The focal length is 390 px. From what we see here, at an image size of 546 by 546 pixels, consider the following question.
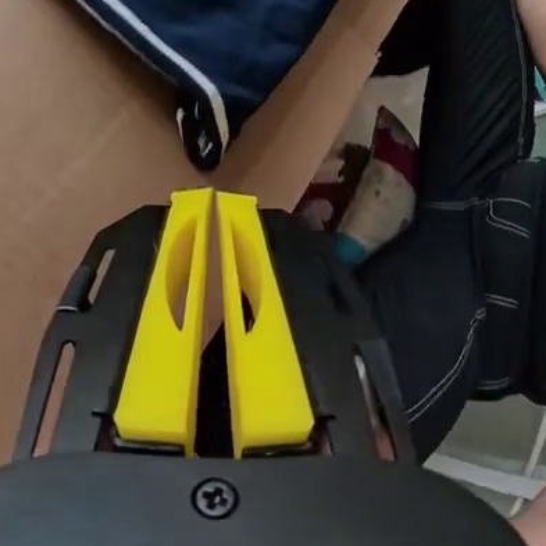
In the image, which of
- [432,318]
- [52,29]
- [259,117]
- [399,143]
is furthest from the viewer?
[399,143]

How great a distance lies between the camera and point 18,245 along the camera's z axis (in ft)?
0.79

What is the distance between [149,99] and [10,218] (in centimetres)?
15.3

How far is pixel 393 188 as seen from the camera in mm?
934

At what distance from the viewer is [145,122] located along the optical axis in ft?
0.97

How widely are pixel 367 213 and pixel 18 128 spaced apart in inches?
31.57

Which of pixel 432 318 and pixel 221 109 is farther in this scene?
pixel 432 318

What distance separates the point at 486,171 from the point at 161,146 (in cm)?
79.0

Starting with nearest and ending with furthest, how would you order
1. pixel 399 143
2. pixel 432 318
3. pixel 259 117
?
pixel 259 117
pixel 432 318
pixel 399 143

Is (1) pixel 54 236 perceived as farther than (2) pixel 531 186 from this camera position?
No

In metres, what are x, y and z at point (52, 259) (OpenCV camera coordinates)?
(-0.161, -0.006, 0.258)

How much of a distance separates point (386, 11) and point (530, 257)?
0.51 m

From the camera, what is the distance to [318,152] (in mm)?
419

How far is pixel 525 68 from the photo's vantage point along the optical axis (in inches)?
30.61

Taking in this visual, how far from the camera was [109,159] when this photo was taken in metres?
0.28

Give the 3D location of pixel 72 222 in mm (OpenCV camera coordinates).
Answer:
(-149, -34, 265)

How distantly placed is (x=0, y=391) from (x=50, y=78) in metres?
0.24

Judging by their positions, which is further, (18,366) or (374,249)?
(374,249)

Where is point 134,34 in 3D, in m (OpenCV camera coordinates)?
(-0.101, -0.179, 0.244)

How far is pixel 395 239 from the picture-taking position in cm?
85.4

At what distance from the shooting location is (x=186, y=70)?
0.27 m

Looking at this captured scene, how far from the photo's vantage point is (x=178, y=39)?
270mm

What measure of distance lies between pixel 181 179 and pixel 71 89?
12.0cm
